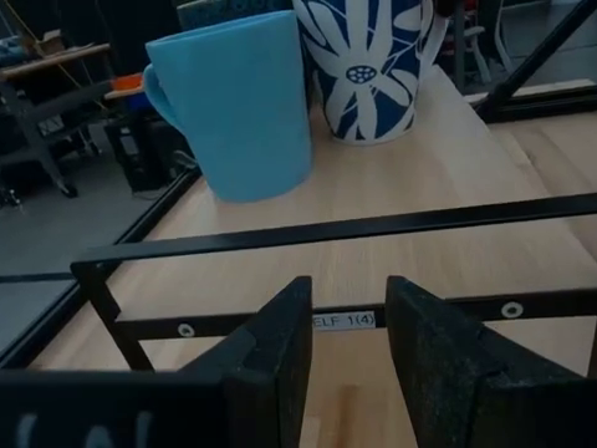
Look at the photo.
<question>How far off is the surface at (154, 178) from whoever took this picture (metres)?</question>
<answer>Estimated at 3.314m.</answer>
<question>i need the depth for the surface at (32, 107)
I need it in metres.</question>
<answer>3.500m, roughly.</answer>
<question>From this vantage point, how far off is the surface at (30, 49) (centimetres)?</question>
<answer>The surface at (30, 49) sits about 393.0cm away.</answer>
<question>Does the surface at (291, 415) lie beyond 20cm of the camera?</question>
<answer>nope</answer>
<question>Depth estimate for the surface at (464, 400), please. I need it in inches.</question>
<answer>Depth: 2.4in.</answer>
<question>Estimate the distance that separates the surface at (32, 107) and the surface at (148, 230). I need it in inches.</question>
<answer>That's roughly 145.2in.</answer>
